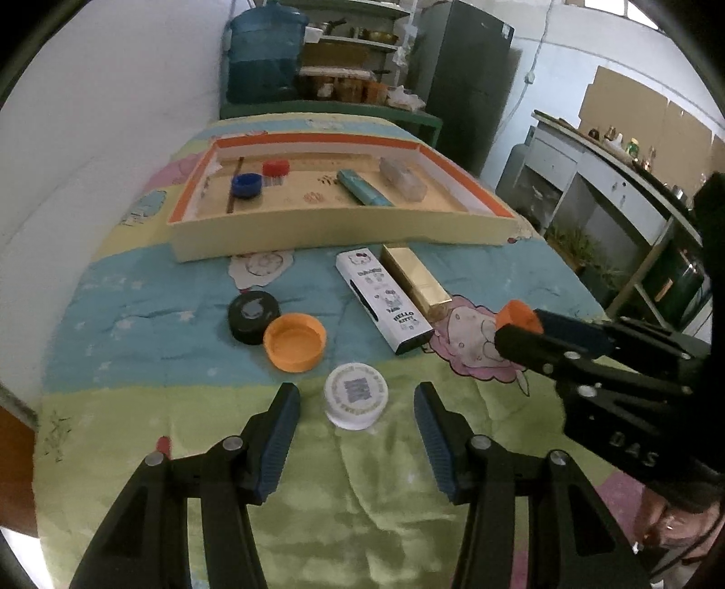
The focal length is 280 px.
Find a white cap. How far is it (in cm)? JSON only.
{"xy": [357, 401], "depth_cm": 11.7}
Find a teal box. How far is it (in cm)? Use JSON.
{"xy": [365, 194], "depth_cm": 24.0}
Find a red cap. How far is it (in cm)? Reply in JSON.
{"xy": [277, 169], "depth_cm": 25.3}
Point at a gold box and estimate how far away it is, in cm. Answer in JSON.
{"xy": [415, 279], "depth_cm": 16.7}
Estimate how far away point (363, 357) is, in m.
0.145
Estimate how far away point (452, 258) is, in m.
0.219
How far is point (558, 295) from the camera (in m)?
0.219
